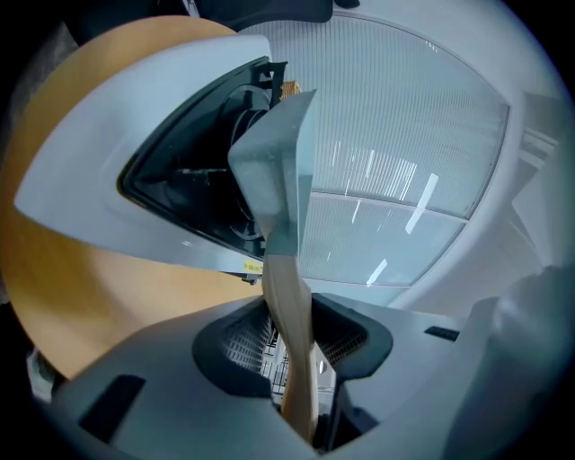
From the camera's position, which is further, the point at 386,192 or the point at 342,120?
the point at 386,192

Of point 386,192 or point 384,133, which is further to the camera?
point 386,192

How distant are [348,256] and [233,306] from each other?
1.221m

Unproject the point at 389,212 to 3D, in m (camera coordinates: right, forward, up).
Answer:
(0.686, 0.800, 0.114)

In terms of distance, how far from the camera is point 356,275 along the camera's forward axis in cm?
130.0

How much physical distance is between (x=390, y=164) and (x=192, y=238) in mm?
910

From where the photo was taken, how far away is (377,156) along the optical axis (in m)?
0.609

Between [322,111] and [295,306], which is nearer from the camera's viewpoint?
[295,306]

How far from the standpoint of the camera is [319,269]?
133.9 centimetres

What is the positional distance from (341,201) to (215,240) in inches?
33.62

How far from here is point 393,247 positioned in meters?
0.979

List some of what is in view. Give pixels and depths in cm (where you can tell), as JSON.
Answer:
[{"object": "pan", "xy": [275, 162]}, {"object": "light wooden handle", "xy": [290, 322], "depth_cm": 7.4}]

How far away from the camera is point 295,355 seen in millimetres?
72

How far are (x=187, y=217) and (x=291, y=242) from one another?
62 mm

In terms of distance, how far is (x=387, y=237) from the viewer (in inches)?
36.55

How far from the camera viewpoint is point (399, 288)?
1360 mm

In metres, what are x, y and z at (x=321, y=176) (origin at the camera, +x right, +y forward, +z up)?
(0.189, 0.750, 0.308)

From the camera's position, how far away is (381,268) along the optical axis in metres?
1.165
